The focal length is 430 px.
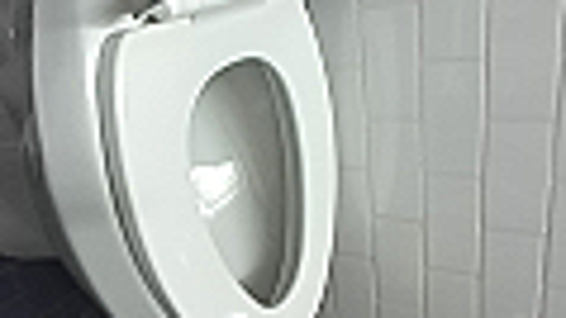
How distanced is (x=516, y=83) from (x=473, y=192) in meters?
0.155

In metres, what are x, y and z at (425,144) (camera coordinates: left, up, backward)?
(-0.202, 0.020, -0.596)

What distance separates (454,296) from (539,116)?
0.292 m

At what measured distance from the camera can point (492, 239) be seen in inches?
22.89

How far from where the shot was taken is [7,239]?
23.97 inches

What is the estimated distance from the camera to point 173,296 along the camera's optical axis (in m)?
0.373

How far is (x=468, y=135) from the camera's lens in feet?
1.848

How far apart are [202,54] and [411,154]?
33.9cm

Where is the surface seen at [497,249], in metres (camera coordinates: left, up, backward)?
(-0.300, -0.127, -0.581)

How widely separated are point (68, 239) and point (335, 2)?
463 mm

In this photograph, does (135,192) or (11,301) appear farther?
(11,301)

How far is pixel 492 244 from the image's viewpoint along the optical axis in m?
0.583

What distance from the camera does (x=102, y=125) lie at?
1.095 ft

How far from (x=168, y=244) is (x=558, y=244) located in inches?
19.37

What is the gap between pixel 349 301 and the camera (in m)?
0.728

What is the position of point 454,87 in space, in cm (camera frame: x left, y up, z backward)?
(-22.6, 9.4, -55.8)

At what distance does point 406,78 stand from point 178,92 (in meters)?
0.335

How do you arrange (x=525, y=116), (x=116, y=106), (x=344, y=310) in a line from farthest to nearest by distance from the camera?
(x=344, y=310) > (x=525, y=116) > (x=116, y=106)

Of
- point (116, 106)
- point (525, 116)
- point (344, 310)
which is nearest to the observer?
point (116, 106)

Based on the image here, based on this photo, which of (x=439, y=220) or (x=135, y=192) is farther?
(x=439, y=220)

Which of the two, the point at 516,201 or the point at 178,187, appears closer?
the point at 178,187

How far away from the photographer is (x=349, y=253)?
704 millimetres

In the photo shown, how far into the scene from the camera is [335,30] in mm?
623
